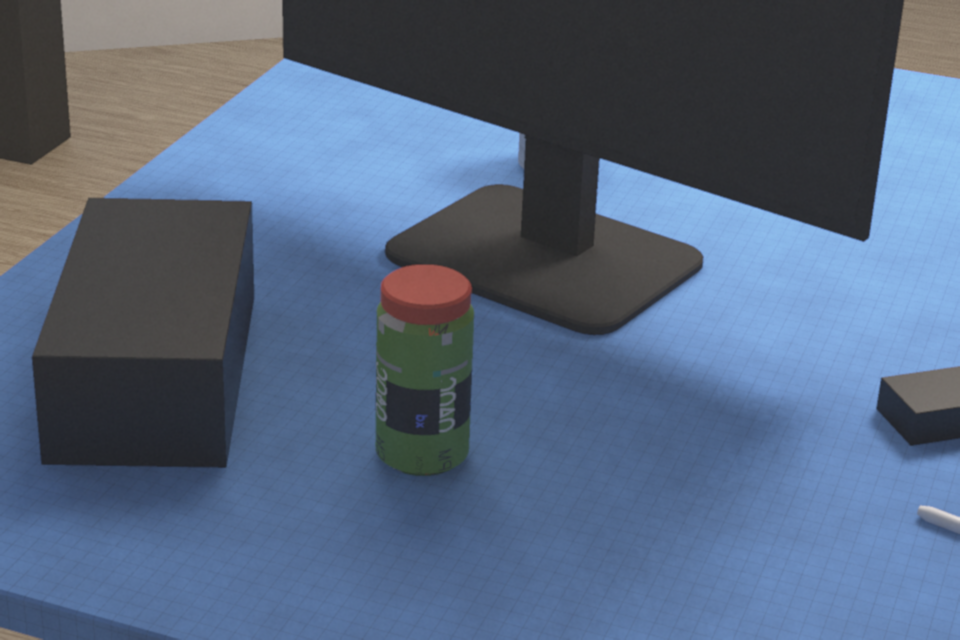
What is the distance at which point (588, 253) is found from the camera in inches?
61.64

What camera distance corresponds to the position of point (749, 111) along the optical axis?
1.400 m

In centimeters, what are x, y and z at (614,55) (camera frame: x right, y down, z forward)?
(10.0, -19.7, 145.1)

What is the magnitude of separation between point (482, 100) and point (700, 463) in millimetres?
381

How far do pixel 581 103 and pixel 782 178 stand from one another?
0.572 feet

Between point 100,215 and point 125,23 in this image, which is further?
point 125,23

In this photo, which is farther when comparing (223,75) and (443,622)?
(223,75)

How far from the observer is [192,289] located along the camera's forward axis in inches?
52.54

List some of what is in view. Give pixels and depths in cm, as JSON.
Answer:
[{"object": "monitor", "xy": [630, 102], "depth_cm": 145.9}, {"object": "jar", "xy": [424, 370], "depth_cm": 124.8}]

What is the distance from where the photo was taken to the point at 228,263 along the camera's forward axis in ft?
4.494

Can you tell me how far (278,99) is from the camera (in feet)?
6.056

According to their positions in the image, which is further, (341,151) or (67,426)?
(341,151)

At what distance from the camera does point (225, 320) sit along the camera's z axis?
1.298 meters

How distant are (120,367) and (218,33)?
9.166 ft

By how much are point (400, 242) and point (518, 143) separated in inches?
9.75

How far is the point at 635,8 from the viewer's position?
1.424m

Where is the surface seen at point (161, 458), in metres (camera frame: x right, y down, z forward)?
(-0.211, 0.092, 1.289)

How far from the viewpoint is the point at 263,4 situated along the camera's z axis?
12.993ft
